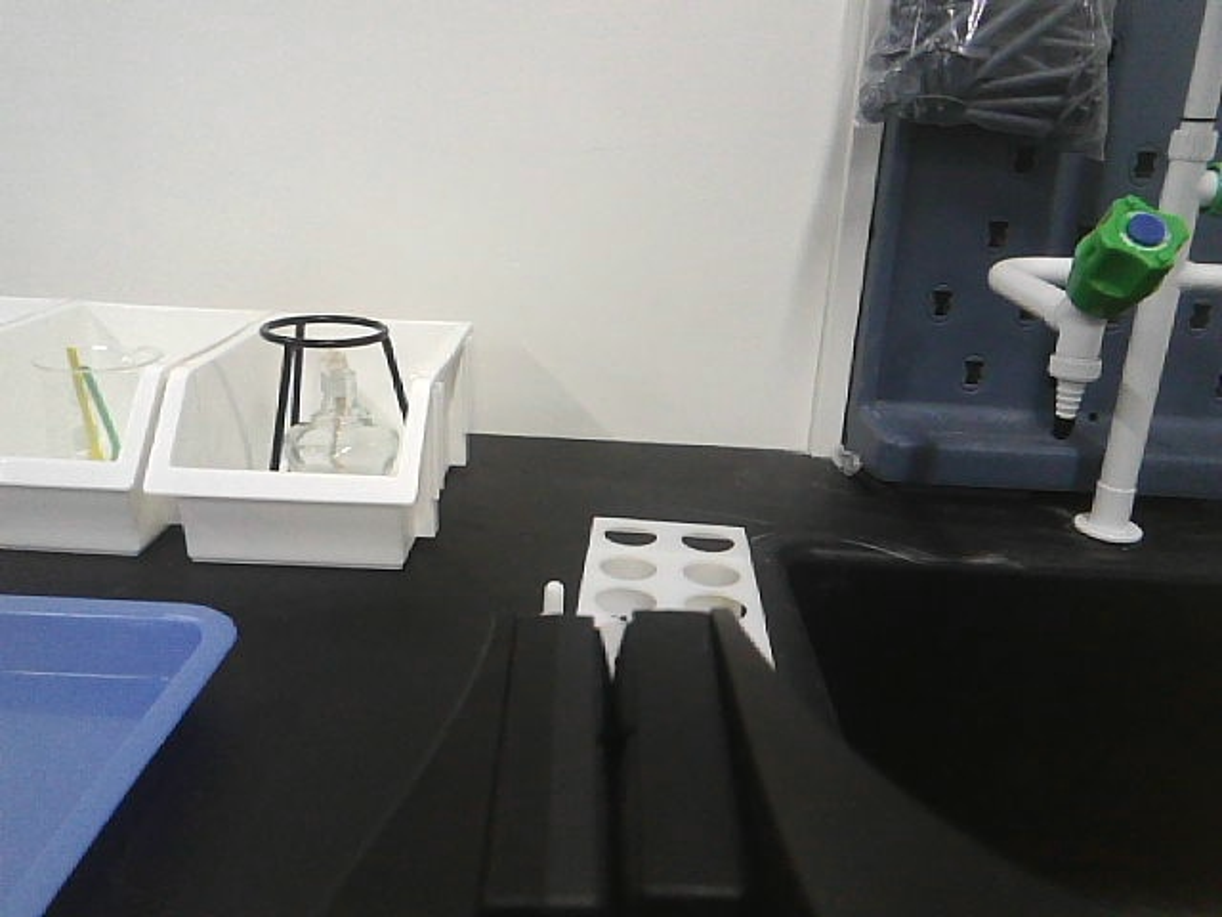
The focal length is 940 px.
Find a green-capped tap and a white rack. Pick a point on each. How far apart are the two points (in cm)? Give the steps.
Green-capped tap: at (1129, 249), depth ≈ 43.1 cm
White rack: at (667, 562), depth ≈ 38.8 cm
Offset across the image ≈ 25.1 cm
Depth offset = 43.1 - 38.8 = 4.3 cm
Total distance = sqrt(offset across the image^2 + depth offset^2) = sqrt(25.1^2 + 4.3^2) = 25.5 cm
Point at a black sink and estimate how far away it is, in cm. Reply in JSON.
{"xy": [993, 725], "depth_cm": 65.8}
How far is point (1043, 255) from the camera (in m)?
0.753
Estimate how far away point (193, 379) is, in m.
0.578
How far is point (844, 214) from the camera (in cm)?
76.2
